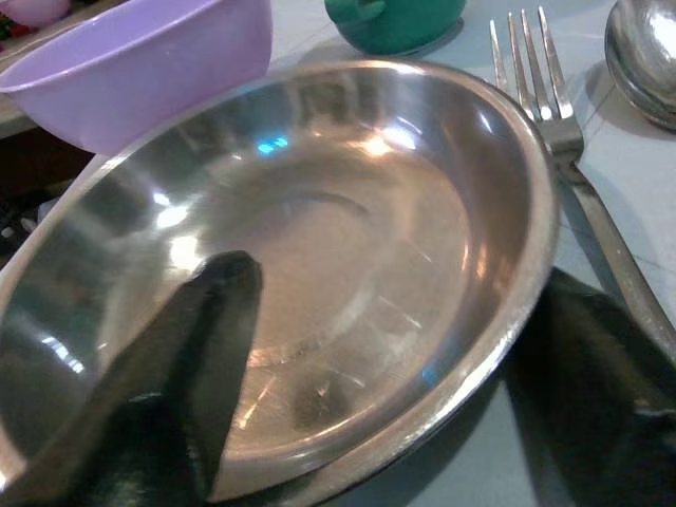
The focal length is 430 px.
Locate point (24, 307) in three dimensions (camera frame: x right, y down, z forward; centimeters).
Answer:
(-10.7, 2.1, 14.6)

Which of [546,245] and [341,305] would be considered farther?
[341,305]

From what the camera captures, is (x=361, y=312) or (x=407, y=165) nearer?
(x=361, y=312)

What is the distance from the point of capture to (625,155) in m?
0.129

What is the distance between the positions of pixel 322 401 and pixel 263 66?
17.9 cm

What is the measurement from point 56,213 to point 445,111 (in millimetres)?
149

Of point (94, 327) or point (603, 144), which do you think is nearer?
point (603, 144)

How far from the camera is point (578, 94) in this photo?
0.156m

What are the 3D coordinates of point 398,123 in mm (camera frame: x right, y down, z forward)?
(22, -46, 161)

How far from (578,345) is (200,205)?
6.14 inches

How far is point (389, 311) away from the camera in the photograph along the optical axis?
0.401ft

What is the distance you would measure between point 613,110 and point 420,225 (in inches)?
3.03

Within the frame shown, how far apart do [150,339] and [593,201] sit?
115 millimetres

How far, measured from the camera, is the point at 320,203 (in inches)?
6.56

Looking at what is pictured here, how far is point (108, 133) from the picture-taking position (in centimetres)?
20.4

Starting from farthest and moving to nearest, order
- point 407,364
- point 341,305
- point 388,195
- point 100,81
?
point 100,81, point 388,195, point 341,305, point 407,364

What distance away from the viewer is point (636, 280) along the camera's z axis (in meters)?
0.099

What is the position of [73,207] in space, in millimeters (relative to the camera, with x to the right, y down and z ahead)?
(-104, -15, 166)

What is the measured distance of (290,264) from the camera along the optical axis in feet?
0.494

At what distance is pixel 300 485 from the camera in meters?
0.071

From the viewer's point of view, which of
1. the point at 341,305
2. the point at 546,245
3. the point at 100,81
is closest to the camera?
the point at 546,245

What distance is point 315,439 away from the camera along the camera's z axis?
102mm

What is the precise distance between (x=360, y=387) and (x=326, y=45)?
0.787 feet
